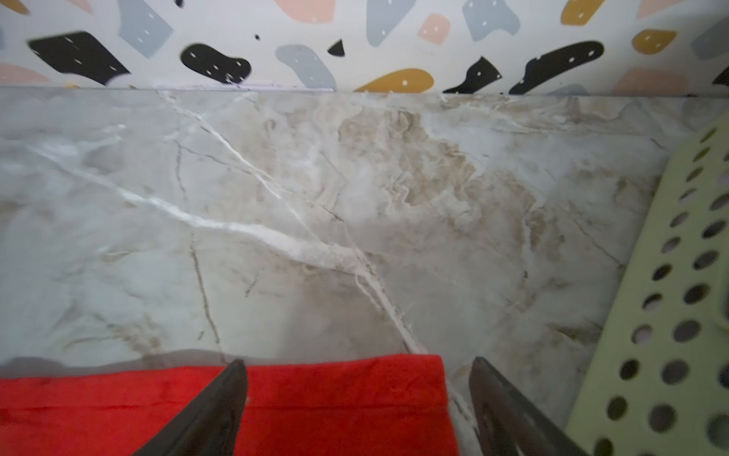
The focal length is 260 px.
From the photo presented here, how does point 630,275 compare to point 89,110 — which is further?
point 89,110

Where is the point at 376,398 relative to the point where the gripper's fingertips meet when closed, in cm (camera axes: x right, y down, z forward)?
(0.8, 1.9, 1.4)

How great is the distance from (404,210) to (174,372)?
5.10 inches

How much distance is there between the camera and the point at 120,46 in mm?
179

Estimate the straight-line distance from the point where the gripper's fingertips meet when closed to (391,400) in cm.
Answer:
2.8

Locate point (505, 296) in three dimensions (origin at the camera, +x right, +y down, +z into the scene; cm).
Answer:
(7.2, 3.3, 12.5)

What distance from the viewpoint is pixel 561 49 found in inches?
6.79

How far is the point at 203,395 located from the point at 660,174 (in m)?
0.25

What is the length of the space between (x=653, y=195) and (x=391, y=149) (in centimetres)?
15.2

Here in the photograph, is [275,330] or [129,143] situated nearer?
[275,330]

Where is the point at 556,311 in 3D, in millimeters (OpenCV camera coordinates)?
(95, 39, 123)

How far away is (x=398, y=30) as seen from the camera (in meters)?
0.17

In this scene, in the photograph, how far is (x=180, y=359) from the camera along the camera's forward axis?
11.5 cm

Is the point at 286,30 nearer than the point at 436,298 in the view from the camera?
No

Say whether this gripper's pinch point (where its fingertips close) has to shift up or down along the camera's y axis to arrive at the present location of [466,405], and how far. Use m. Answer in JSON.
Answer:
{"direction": "down", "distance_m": 0.022}

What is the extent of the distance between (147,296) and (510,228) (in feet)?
0.62

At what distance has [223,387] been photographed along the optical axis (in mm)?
78

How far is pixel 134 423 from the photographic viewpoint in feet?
0.34

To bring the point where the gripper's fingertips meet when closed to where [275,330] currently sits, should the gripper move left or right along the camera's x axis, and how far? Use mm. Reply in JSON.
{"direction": "left", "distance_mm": 38}

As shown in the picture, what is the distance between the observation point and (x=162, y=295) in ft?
0.41

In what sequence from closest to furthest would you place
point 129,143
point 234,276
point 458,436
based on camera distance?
1. point 458,436
2. point 234,276
3. point 129,143

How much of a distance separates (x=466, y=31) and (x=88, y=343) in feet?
0.86

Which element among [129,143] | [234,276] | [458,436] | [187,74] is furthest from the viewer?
[187,74]

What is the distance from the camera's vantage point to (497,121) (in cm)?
16.7

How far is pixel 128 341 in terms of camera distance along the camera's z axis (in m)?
0.12

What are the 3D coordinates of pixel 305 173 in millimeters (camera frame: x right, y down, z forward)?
(-32, -29, 152)

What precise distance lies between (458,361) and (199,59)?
24.5 centimetres
